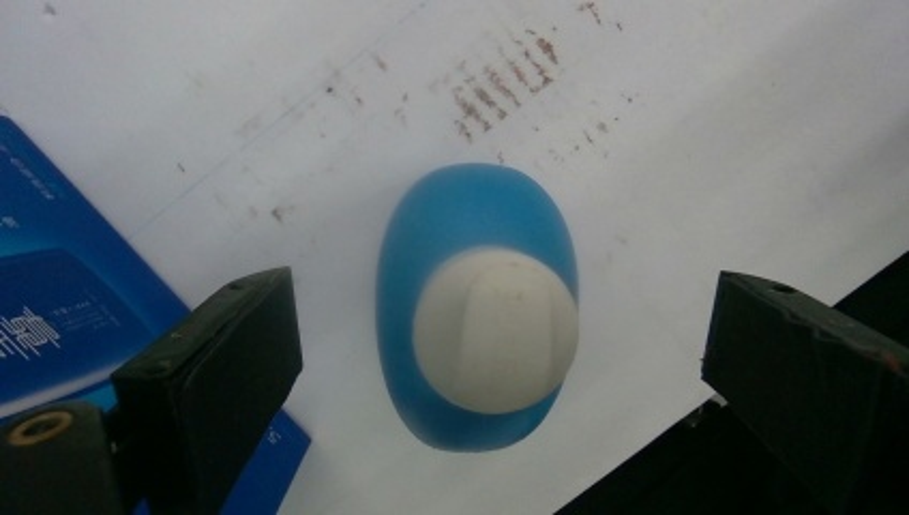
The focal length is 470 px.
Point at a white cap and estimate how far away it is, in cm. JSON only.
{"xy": [494, 327], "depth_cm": 8.3}
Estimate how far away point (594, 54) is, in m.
0.27
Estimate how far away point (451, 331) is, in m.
0.09
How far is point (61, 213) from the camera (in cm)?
23.0
